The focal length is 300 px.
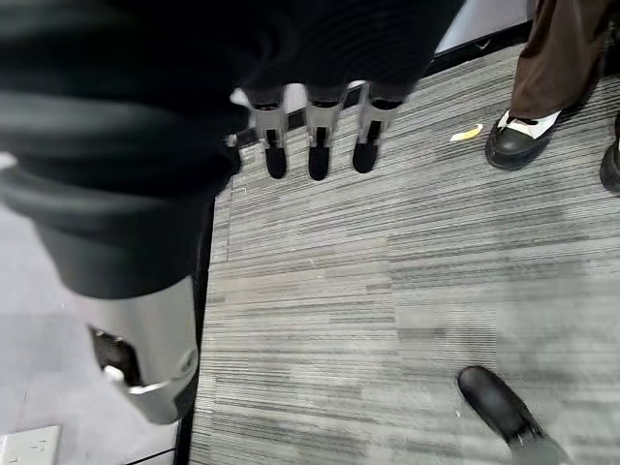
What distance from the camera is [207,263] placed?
0.93 meters

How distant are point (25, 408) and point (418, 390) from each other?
0.69 m

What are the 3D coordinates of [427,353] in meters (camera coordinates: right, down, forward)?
(0.252, 0.200, 0.576)

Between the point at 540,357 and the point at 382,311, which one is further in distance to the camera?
the point at 382,311

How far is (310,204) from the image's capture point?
2.591 ft

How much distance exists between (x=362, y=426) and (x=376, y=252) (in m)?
0.35

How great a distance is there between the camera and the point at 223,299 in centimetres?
86.9

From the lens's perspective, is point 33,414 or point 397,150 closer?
point 33,414

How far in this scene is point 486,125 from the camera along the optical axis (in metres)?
0.62

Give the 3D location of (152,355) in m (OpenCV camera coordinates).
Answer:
(-0.035, 0.027, 0.076)

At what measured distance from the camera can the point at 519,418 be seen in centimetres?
47.3

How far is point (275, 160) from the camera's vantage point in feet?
0.62

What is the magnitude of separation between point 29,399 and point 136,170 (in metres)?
0.69

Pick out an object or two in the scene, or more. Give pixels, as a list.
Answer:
- yellow scrap (469,134)

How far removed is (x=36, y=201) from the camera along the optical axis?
0.05 m

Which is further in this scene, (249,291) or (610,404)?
(249,291)

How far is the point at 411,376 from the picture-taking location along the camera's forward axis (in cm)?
58.1

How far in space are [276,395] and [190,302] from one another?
2.355 feet
